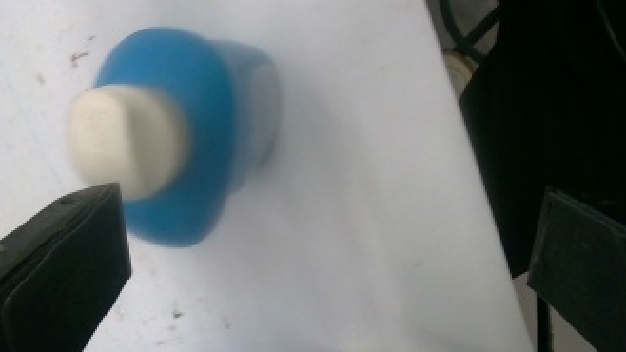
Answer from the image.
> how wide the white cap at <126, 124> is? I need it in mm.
Around 32 millimeters.
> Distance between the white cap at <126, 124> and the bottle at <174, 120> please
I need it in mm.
Around 15 millimeters.
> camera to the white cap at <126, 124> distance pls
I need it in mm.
Around 108 millimeters.
